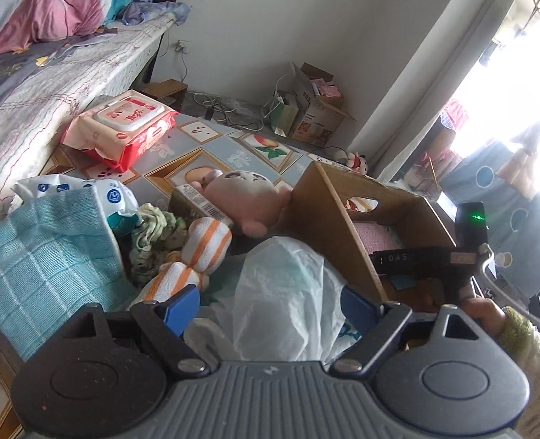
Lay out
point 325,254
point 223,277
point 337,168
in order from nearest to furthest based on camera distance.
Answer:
point 223,277
point 325,254
point 337,168

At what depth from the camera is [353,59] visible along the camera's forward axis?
1.66 meters

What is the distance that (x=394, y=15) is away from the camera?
1.27 meters

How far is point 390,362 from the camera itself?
0.06 m

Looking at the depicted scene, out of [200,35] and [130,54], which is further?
[200,35]

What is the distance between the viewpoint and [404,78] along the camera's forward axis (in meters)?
1.33

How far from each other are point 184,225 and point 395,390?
0.838 feet

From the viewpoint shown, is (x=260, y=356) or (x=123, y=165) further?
(x=123, y=165)

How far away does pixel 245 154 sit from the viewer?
1.628 feet

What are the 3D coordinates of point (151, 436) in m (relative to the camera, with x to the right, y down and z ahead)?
(-0.023, 0.041, 0.034)

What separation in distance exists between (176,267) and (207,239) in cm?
4.0

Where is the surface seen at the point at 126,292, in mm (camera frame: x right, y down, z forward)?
(-137, 68, 219)

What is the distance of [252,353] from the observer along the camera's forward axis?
0.15m

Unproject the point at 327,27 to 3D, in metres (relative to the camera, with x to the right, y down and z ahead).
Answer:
(0.410, -1.390, 1.510)

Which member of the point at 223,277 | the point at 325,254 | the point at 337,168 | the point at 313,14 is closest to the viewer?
the point at 223,277

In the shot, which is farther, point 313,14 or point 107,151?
point 313,14

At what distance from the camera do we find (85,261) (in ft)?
0.63

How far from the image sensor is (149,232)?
0.731 feet

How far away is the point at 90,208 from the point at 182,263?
0.09 meters

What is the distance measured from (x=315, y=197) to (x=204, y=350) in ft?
0.71

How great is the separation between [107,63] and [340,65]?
1.81 metres

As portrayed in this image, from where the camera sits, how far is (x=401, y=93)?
1.41 m

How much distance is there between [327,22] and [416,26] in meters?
0.64
